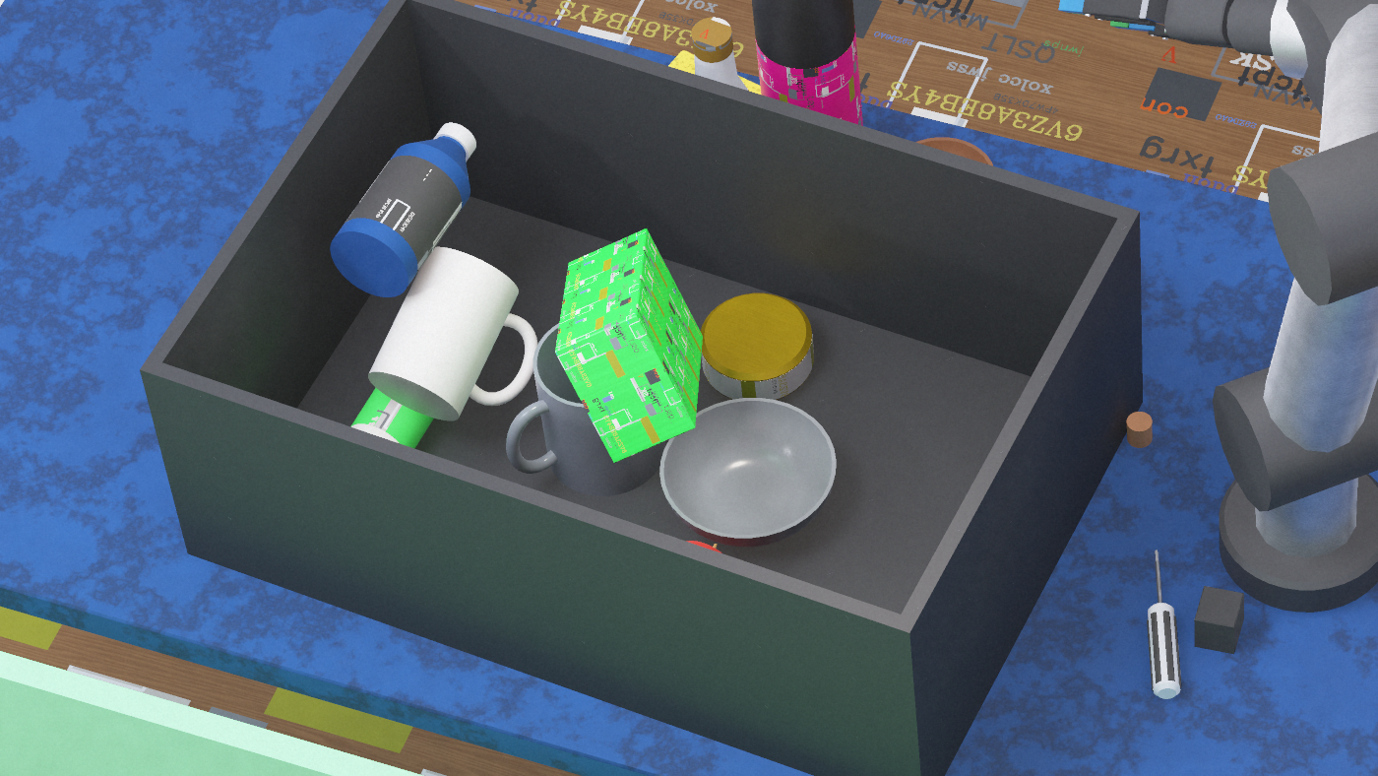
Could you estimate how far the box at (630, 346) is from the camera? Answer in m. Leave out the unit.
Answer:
3.59
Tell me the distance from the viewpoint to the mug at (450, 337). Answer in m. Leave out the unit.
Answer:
3.78
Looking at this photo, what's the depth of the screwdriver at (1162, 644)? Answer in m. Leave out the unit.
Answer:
3.69
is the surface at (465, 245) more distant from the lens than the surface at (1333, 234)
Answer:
Yes
